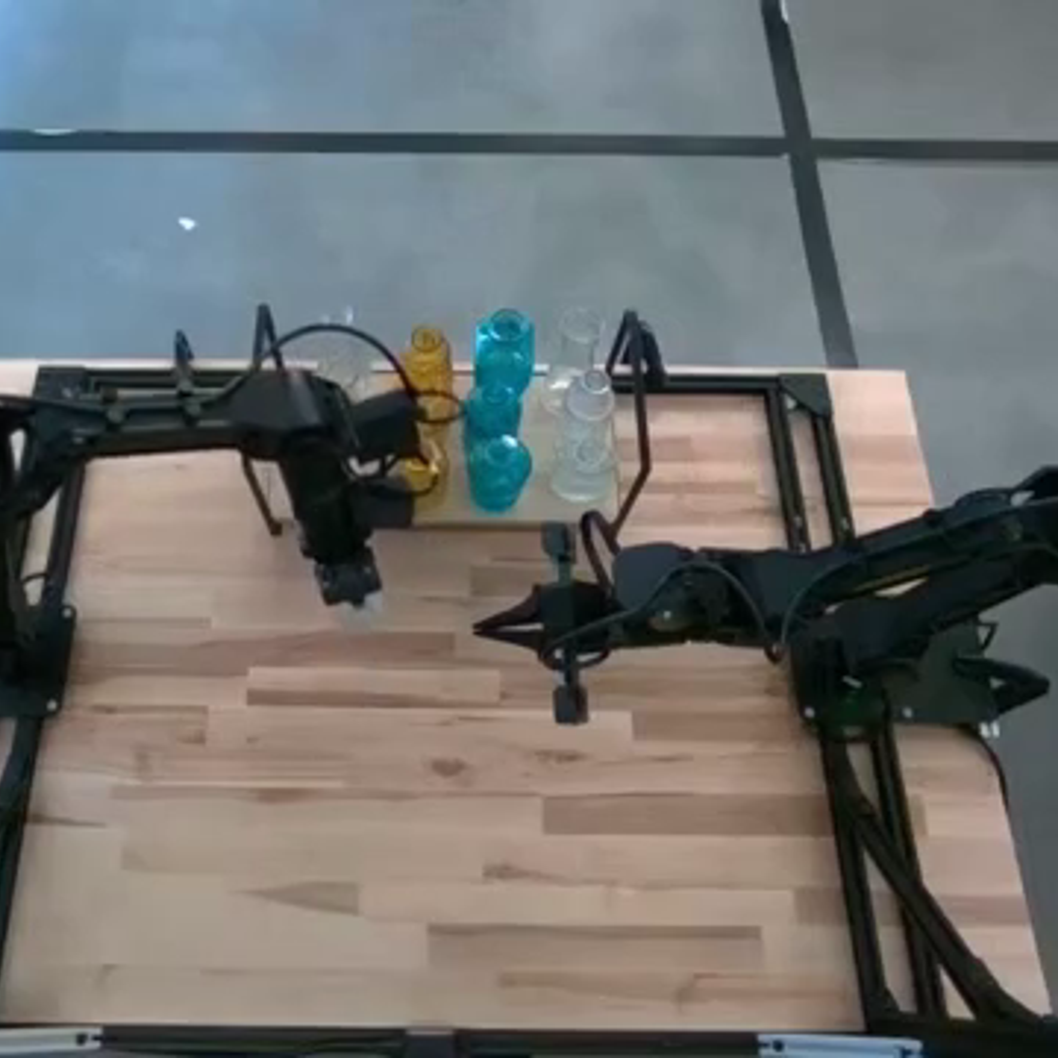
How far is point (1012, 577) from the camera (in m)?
0.75
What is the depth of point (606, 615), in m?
0.81
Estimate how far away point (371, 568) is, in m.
0.85
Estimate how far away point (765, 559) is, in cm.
78.0
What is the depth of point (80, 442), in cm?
69.1
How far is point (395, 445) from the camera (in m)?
0.85
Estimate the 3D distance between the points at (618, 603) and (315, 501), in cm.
28.7
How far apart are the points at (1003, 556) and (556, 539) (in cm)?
34.4
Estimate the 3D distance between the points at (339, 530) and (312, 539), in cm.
2.9
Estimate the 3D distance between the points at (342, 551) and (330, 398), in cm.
14.7
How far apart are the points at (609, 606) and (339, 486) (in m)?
0.27
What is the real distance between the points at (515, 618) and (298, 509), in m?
0.22
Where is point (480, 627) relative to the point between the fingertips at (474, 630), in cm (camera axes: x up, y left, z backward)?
0.4, -0.5, 0.8
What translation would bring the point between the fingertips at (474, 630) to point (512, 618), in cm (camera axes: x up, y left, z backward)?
1.3, -3.4, 2.4
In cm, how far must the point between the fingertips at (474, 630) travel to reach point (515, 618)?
4.6
